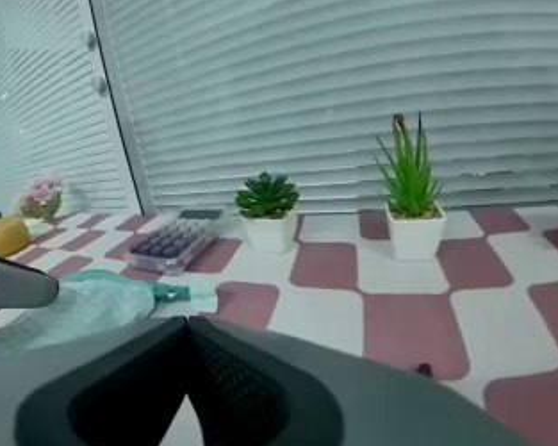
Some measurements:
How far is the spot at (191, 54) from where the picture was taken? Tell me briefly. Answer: Close to 36.7 cm.
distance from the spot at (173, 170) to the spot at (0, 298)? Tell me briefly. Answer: ~38.9 cm
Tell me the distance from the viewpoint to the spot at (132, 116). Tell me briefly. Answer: Maybe 44.0 cm.
